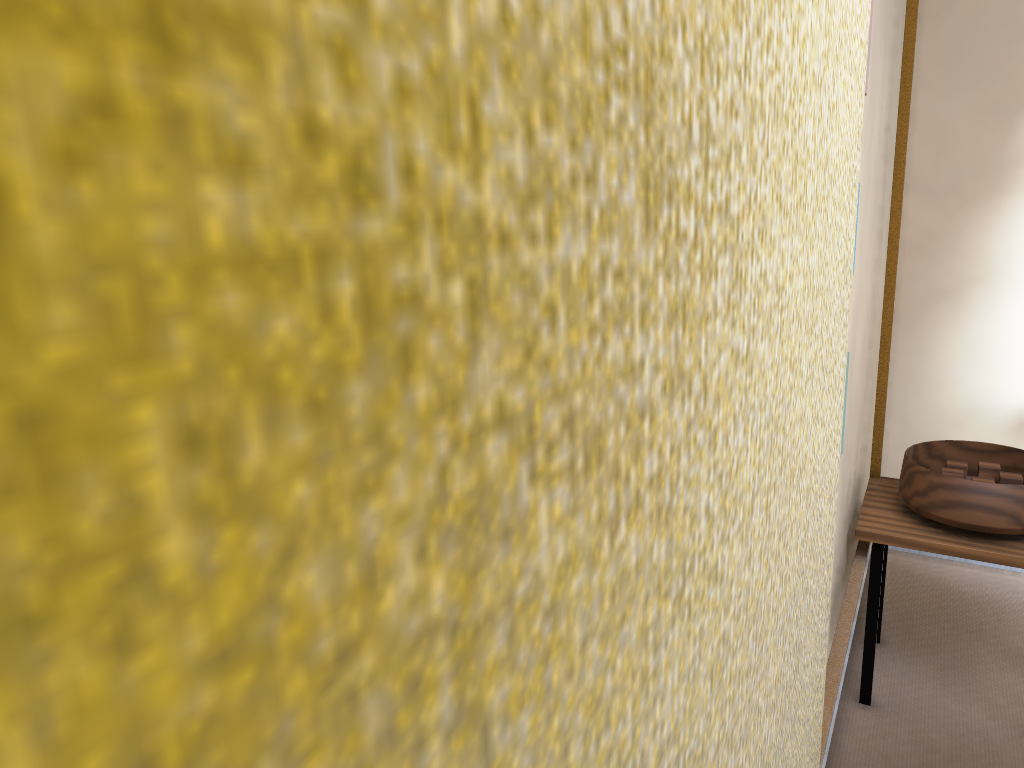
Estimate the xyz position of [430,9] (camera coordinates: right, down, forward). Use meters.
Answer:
(-0.018, -0.083, 0.157)

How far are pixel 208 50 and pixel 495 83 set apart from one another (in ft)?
0.283

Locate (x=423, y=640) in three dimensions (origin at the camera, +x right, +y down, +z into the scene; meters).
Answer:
(-0.022, 0.063, 0.175)

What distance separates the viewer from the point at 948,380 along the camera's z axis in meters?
2.694

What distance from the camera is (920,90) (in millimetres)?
2541

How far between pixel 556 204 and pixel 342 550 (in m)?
0.123

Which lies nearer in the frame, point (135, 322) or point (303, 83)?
point (135, 322)

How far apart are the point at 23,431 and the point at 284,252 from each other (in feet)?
0.169

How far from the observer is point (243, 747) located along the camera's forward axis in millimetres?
129

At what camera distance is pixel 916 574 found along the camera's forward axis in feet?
8.914

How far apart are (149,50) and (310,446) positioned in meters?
0.071

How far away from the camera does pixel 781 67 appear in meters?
0.474

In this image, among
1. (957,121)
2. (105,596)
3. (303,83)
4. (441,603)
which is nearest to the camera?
(105,596)

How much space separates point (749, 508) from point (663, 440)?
214 mm

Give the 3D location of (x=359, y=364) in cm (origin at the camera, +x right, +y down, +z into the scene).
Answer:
(-3.2, -0.4, 14.7)

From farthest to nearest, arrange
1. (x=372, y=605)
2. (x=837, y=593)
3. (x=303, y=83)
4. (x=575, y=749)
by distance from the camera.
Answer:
(x=837, y=593), (x=575, y=749), (x=372, y=605), (x=303, y=83)

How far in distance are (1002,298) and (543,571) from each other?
2.938 metres

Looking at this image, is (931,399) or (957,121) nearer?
(957,121)

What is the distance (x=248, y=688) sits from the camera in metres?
0.129

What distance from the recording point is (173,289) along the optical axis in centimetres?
11.0

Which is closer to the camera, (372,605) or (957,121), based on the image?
(372,605)

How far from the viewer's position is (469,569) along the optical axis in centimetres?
19.0

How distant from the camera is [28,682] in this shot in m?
0.096
